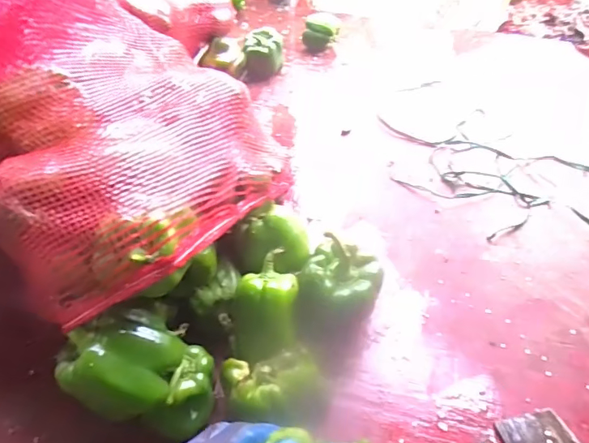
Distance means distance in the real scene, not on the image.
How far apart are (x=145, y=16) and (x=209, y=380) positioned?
0.569 m

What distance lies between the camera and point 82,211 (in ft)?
1.262

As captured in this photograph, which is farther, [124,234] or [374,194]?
[374,194]

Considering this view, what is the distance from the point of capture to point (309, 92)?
3.070 ft

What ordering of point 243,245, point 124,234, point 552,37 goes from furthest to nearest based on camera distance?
point 552,37
point 243,245
point 124,234

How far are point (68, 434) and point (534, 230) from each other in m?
0.639

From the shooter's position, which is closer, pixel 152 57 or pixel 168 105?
pixel 168 105

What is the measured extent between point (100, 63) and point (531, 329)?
0.576 metres

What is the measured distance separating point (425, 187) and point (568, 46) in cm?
136.8

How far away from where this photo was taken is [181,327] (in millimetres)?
520

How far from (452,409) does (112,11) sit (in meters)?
0.589

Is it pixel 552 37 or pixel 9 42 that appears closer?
pixel 9 42

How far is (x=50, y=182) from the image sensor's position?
390 mm

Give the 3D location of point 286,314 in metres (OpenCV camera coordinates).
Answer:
(-0.008, 0.093, 0.473)

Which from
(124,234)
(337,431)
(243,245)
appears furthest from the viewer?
(243,245)

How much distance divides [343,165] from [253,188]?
0.982 ft

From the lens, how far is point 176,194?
1.351 feet

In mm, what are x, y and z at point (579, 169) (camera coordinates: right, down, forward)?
(463, -85, 764)

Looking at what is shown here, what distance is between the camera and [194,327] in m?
0.534

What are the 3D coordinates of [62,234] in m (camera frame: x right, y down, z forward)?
(-0.187, 0.011, 0.381)

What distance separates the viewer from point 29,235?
385 millimetres

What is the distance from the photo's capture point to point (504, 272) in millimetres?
628

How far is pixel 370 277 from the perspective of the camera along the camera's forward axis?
522 millimetres
